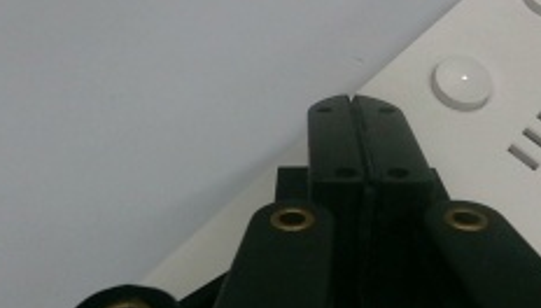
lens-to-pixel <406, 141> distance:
9 centimeters
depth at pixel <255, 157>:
15 centimeters
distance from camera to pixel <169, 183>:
15 centimeters
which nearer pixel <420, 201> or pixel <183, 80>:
pixel <420, 201>
